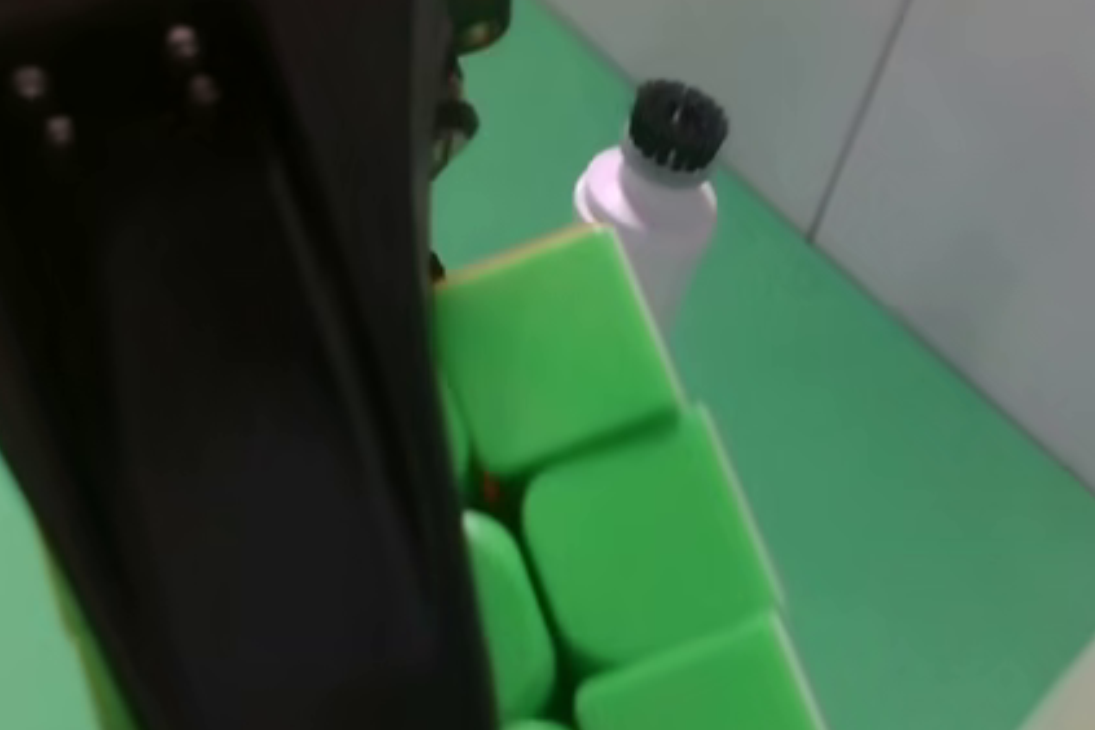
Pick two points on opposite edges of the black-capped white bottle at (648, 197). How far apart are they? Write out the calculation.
True size ≈ 3.9 cm
Edges: (585, 171), (714, 225)
Size in the image = √((714 − 585)² + (225 − 171)²) = 140 px
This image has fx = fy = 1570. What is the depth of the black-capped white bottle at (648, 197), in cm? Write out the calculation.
Depth = focal length × true size / size in the image = 1570 × 3.9 / 140 = 43.7 cm
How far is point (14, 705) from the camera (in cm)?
41.7
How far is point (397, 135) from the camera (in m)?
0.124
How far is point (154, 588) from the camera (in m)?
0.122
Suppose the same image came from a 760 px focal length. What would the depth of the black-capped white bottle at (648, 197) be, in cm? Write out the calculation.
Depth = focal length × true size / size in the image = 760 × 3.9 / 140 = 21.2 cm
